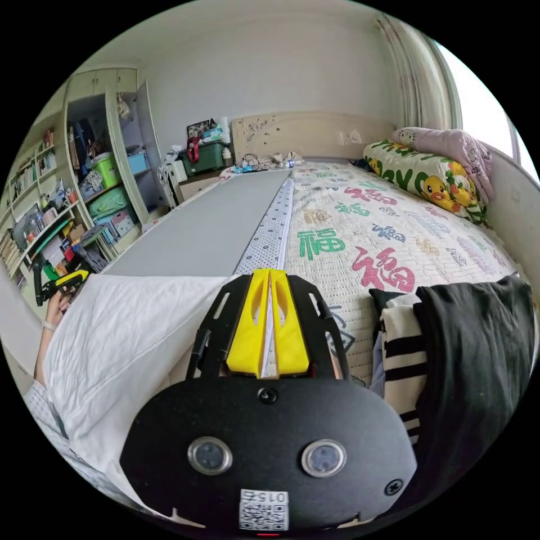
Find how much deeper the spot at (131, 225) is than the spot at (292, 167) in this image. 57.2 cm
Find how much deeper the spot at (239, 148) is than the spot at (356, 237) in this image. 137.8 cm
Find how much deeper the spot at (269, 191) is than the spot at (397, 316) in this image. 57.5 cm
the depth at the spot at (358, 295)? 24.0 cm
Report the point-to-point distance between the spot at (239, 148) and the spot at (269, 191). 172.1 cm
